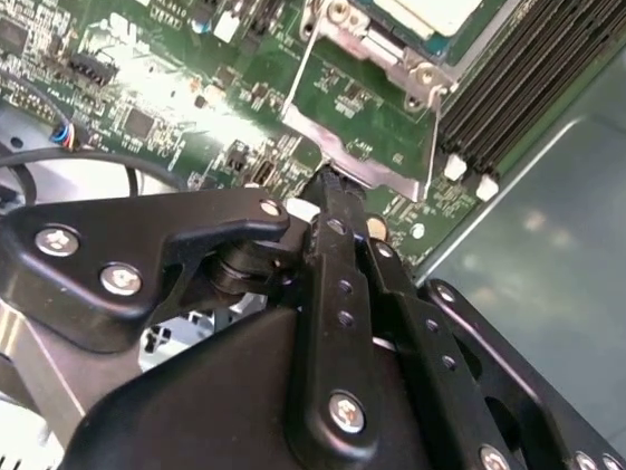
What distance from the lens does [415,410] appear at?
79 millimetres

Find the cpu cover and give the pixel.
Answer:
(387, 175)

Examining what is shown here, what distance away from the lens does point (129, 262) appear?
0.072m

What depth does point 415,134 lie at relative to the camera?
0.208 m

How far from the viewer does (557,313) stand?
165 mm

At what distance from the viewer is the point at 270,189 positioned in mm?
219

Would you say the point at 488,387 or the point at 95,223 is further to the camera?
the point at 488,387

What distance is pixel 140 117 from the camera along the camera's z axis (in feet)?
0.640

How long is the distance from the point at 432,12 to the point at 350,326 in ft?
0.470

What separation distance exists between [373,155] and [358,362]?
0.152 m

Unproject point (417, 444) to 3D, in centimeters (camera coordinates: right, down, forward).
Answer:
(1.7, 3.4, 7.3)

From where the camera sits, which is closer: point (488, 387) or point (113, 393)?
point (113, 393)

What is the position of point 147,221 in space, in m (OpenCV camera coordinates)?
(-0.032, -0.003, 0.085)

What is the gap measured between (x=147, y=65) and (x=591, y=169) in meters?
0.190

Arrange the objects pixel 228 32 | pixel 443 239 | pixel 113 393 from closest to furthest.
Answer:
pixel 113 393, pixel 228 32, pixel 443 239

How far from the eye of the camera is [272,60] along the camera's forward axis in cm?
18.5

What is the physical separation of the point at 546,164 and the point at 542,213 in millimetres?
26

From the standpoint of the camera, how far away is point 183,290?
0.099 m
